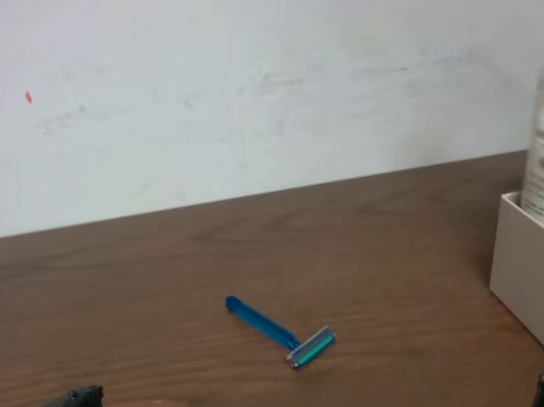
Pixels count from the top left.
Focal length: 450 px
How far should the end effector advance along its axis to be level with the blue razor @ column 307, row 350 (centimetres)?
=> 19.8
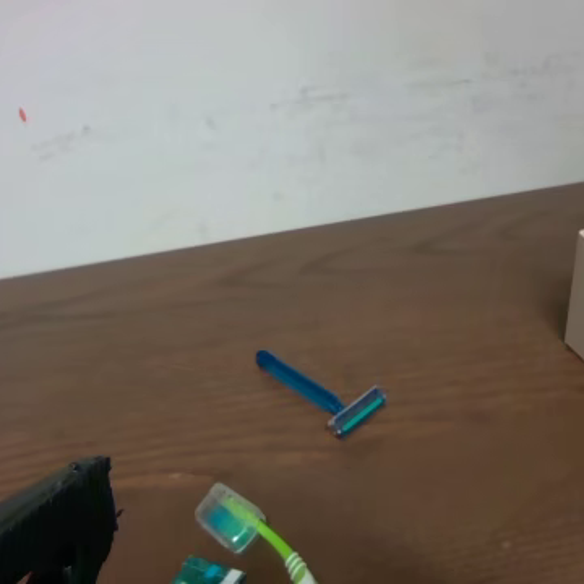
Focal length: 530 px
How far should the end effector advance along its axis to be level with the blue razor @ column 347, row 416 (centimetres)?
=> 19.7
